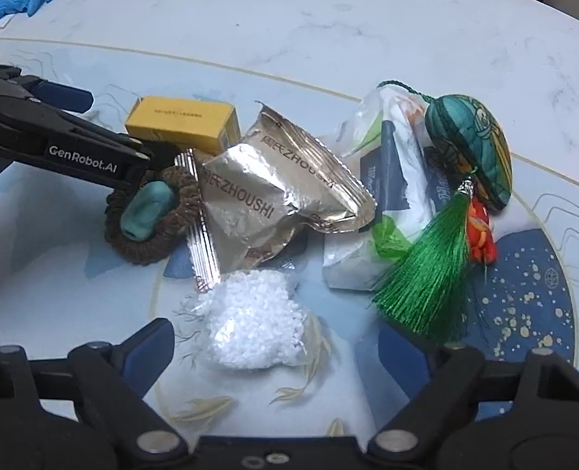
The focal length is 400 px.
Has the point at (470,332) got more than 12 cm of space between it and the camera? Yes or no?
Yes.
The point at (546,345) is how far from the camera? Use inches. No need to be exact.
7 in.
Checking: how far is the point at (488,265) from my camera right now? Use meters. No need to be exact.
0.21 m.
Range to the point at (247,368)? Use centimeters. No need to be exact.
18 cm.
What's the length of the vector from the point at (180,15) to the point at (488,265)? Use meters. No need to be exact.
0.37 m.
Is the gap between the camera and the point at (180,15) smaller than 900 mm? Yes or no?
Yes.
